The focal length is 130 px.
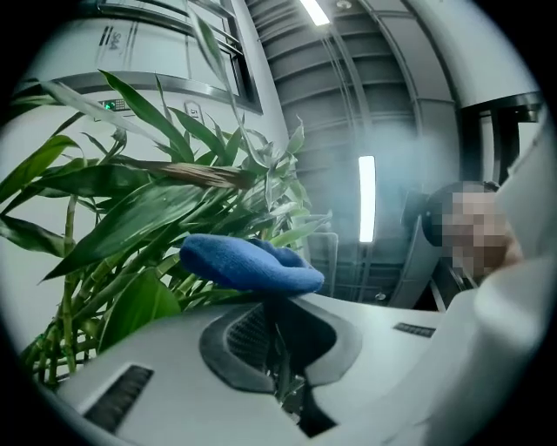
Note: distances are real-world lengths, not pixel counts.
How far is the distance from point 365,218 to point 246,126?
1.879 metres

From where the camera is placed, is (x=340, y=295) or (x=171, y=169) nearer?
(x=171, y=169)

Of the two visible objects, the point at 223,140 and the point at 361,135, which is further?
the point at 361,135

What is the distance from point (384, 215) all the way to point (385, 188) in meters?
0.445

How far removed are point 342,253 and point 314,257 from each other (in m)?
0.589

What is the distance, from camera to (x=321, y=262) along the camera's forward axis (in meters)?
2.693

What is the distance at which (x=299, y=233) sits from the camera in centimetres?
29.7

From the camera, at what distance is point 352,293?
272.2cm

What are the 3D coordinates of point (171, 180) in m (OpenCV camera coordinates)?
(-0.118, -0.045, 0.119)

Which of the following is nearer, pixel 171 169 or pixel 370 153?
pixel 171 169

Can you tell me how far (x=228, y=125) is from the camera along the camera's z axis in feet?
2.899

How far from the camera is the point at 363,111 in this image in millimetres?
1268

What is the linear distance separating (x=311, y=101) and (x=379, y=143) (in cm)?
117.0

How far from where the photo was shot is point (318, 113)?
5.188ft

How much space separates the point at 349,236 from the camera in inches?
86.99

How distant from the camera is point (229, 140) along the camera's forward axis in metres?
0.285

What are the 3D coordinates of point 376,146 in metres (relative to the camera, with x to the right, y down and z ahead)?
(1.392, -1.053, 1.447)
